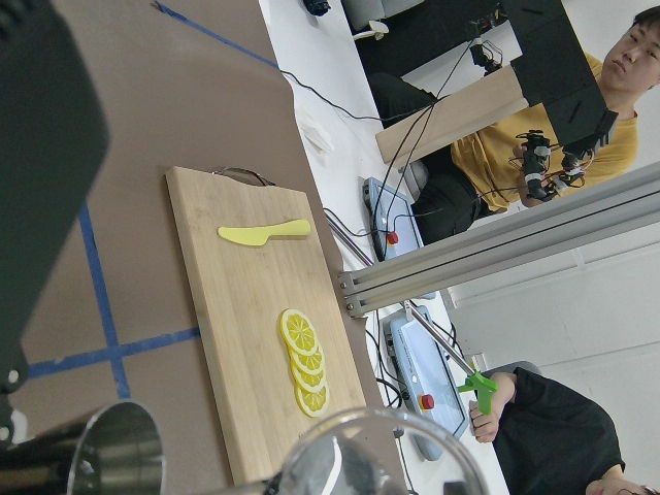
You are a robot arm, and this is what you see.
how far away is the jigger near 93,454 from the spot at 2,100
A. 26.3 centimetres B. 103.7 centimetres C. 13.3 centimetres D. 52.3 centimetres
C.

What's nearer the camera in this picture, the spot at 2,100 or the jigger near 93,454?
A. the jigger near 93,454 B. the spot at 2,100
B.

Looking at this photo, is the spot at 362,151 farther from the camera than the spot at 611,362?
A. Yes B. No
B.

Which is nearer to the camera, would you say: the spot at 287,323 or the spot at 553,382?
A. the spot at 553,382 B. the spot at 287,323
B.

camera to the spot at 111,124 distance pls
A. 46.4 centimetres B. 31.4 centimetres C. 101.5 centimetres D. 68.6 centimetres
A.

Along the viewing direction, how far away is the spot at 179,229?
A. 75.9 centimetres B. 48.1 centimetres
B.

